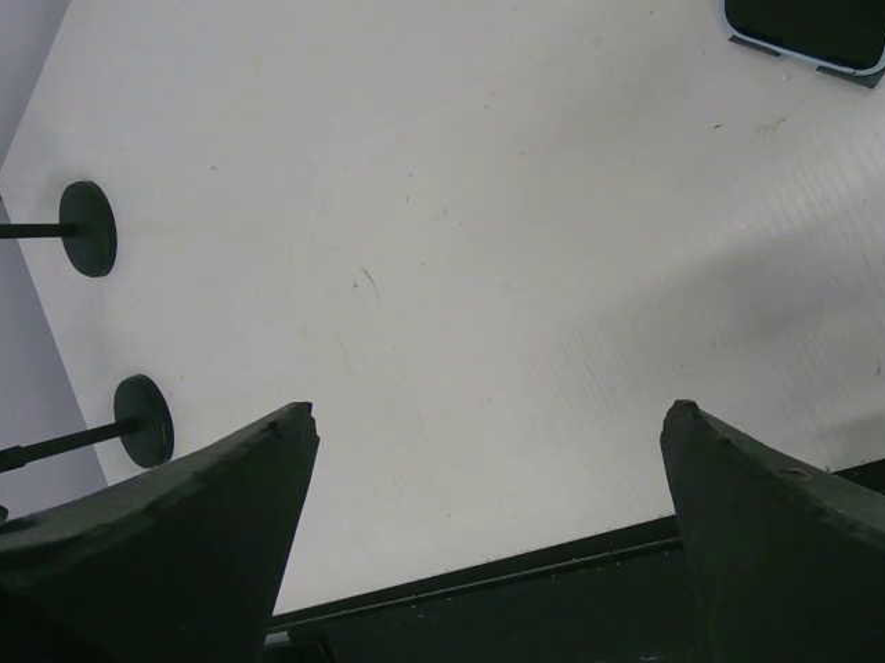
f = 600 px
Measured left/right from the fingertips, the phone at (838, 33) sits 5.5 in to the right.
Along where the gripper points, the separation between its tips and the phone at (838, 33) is 6.6 in.
